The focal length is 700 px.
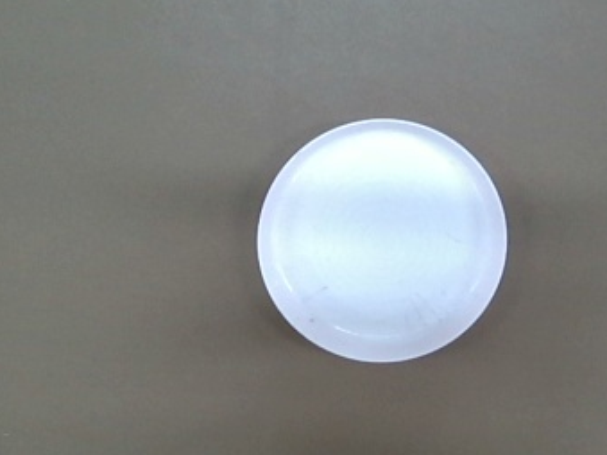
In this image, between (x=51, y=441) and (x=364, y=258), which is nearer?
(x=364, y=258)

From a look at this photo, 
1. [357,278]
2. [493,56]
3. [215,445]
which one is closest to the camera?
[493,56]

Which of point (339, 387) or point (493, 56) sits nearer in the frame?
point (493, 56)

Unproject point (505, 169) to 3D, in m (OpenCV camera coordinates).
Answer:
(0.150, -0.043, 0.506)

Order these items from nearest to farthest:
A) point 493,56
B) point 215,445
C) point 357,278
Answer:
point 493,56
point 357,278
point 215,445

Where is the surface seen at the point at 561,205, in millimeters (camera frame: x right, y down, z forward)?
(194, -17, 507)

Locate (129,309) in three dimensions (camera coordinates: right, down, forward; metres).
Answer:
(-0.134, 0.064, 0.550)

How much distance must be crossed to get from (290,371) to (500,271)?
0.182 metres

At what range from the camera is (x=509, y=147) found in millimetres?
503

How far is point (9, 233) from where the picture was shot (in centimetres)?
54.5

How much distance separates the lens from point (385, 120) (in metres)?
0.492

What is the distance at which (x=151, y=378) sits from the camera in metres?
0.560

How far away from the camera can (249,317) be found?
0.544 meters

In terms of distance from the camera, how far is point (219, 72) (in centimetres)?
51.0

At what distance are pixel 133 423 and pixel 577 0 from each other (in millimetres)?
469

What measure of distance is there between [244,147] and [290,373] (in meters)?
0.180

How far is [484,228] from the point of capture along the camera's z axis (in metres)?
0.504

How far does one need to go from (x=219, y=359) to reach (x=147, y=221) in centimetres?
12.1

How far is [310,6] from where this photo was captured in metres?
0.495

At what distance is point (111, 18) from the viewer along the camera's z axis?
20.00 inches

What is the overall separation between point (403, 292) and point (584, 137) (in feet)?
0.581

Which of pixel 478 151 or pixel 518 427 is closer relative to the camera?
pixel 478 151

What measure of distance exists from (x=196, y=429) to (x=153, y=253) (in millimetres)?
148
